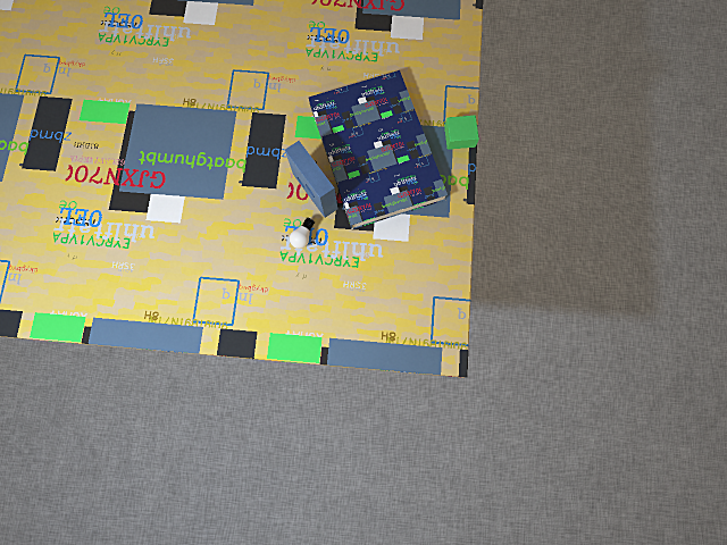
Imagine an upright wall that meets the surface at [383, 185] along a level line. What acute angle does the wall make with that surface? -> 90°
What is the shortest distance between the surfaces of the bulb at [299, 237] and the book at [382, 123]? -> 5.4 cm
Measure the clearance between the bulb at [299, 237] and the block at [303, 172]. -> 1.9 cm
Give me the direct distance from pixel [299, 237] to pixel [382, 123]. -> 23.9 cm
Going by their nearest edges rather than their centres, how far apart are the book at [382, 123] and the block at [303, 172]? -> 1.1 cm
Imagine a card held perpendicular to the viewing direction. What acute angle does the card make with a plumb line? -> 77°
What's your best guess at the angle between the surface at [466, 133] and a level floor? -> 2°
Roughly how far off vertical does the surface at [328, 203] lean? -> 0°
